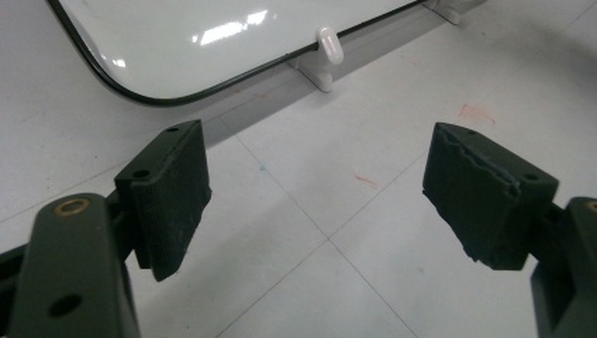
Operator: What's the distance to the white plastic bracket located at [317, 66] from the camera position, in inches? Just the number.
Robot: 7.5
